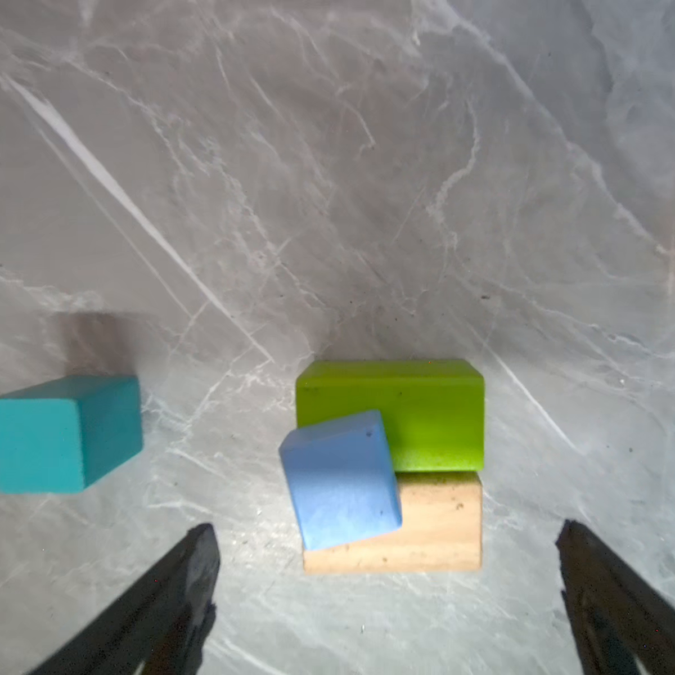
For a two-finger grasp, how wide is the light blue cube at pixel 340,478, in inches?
Roughly 1.2 inches
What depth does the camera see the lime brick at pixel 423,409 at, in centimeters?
Roughly 12.0 centimeters
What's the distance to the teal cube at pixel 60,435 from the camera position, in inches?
Roughly 4.7 inches
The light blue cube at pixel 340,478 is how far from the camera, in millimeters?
Roughly 108 millimeters
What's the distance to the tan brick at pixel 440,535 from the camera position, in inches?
Roughly 4.9 inches
